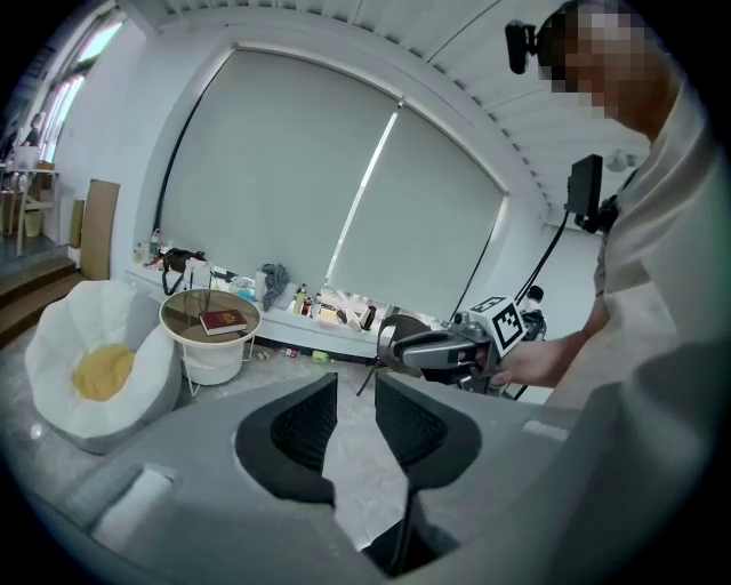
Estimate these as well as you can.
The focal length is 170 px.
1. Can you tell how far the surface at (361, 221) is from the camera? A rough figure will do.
147 centimeters.
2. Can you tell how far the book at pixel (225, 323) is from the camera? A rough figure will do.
75 centimeters.
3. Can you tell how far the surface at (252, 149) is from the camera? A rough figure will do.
103 centimeters.
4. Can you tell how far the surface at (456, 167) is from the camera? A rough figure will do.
152 centimeters.
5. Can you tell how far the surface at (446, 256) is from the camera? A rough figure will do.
186 centimeters.
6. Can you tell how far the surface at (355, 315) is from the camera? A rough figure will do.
166 centimeters.
